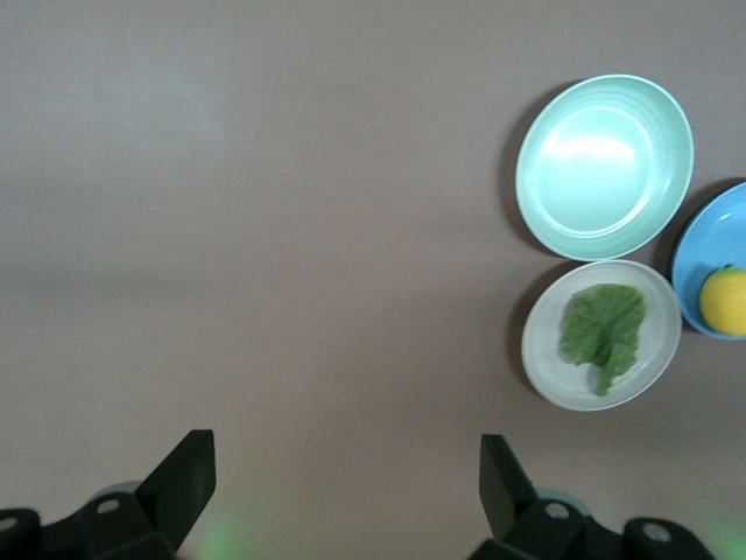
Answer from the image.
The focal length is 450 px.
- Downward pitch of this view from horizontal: 74°
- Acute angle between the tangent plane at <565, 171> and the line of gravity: 87°
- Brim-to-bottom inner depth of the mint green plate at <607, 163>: 2.2 cm
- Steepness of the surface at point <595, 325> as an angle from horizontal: 6°
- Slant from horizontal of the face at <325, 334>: 0°
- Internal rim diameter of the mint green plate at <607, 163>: 18.7 cm
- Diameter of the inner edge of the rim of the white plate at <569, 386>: 18.7 cm
